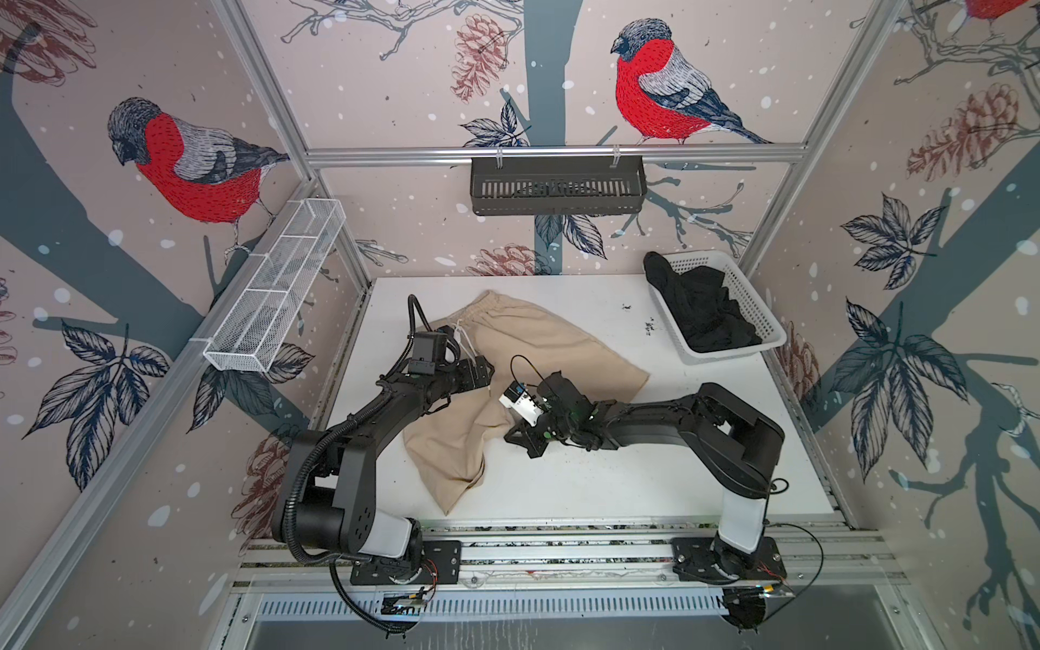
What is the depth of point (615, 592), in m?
0.717
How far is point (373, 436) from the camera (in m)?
0.488
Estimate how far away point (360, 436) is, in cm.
48.0
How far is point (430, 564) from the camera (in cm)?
73.7
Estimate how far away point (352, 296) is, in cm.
123.8
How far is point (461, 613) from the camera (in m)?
0.703
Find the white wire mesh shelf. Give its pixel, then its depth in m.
(289, 252), 0.859 m
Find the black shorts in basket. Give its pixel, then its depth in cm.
(699, 299), 110.0 cm
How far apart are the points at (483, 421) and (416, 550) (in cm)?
28.1
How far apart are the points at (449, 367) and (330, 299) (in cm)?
51.6
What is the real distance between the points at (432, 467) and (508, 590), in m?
0.270
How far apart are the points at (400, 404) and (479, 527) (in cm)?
38.1
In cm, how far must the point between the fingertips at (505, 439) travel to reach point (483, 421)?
6.2
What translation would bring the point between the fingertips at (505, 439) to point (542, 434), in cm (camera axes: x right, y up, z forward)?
7.9, 3.6, -8.2
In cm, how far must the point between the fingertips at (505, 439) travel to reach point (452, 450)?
12.2
